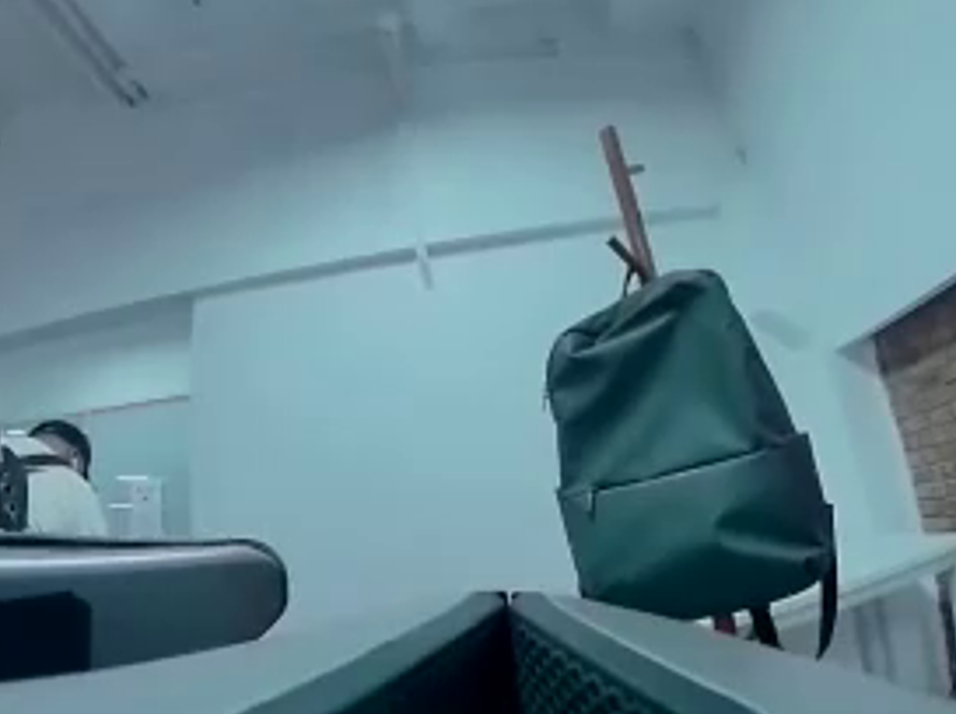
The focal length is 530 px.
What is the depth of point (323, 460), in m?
1.755
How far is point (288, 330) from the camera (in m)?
1.876
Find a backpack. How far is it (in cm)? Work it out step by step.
Pixel: (688, 453)
Edges: (558, 488), (794, 421)
Size in the image = √((794 - 558)² + (488 - 421)²) = 245 px
Actual size ≈ 29.3 cm
Distance = focal length × actual size / size in the image = 530 × 29.3 / 245 = 63.4 cm
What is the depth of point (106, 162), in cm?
207.8
